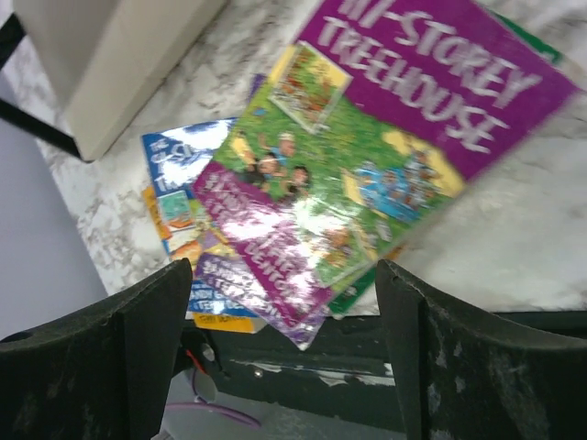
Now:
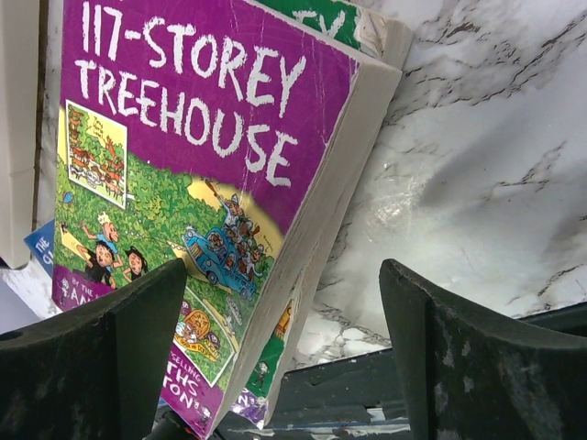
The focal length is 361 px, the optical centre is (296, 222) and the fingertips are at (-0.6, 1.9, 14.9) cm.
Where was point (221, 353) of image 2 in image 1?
[349, 262]
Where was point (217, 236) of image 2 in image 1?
[393, 174]
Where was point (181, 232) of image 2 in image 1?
[359, 164]
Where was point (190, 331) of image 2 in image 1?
[323, 241]
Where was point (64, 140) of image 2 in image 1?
[280, 69]
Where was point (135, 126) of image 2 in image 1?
[358, 77]
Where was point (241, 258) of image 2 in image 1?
[410, 194]
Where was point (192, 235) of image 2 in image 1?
[368, 168]
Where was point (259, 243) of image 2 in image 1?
[436, 185]
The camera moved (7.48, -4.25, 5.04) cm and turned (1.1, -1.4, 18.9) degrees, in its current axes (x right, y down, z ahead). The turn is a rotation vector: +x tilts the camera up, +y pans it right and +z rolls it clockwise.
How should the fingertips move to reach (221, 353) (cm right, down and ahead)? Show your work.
Same point in image 1: (349, 262)
Lens distortion: small
With the camera's turn undone = (349, 262) rotated by (-1.1, 1.4, -18.9) degrees = (369, 248)
Disparity in x = 369 - 221 = 148 px
Pixels from centre = 369 - 296 = 73 px
Depth = (focal length × move right - pixels from centre × move ahead) / disparity = (361 × 7.48 - 73 × 5.04) / 148 = (2700.28 - 367.92) / 148 = 2332.36 / 148 = 15.8 cm
Right of the camera = (x - centre x) × depth / focal length = (221 - 296) × 15.8 / 361 = -3.3 cm
Down from the camera = (y - centre y) × depth / focal length = (353 - 222) × 15.8 / 361 = 5.7 cm
From the fingertips = (right, down, depth) - fingertips = (-3.3, 5.7, 15.8) - (-0.6, 1.9, 14.9) = (-2.7, 3.8, 0.9) cm
Would the fingertips close on that exact spot? no
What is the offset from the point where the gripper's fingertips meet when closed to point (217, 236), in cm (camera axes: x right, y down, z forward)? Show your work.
Same point in image 1: (393, 174)
Lens distortion: small
With the camera's turn undone = (393, 174) rotated by (-1.1, 1.4, -18.9) degrees = (382, 150)
Disparity in x = 382 - 217 = 165 px
Pixels from centre = 382 - 296 = 86 px
Depth = (focal length × move right - pixels from centre × move ahead) / disparity = (361 × 7.48 - 86 × 5.04) / 165 = (2700.28 - 433.44) / 165 = 2266.84 / 165 = 13.7 cm
Right of the camera = (x - centre x) × depth / focal length = (217 - 296) × 13.7 / 361 = -3.0 cm
Down from the camera = (y - centre y) × depth / focal length = (236 - 222) × 13.7 / 361 = 0.5 cm
From the fingertips = (right, down, depth) - fingertips = (-3.0, 0.5, 13.7) - (-0.6, 1.9, 14.9) = (-2.4, -1.4, -1.2) cm
Would the fingertips close on that exact spot? maybe
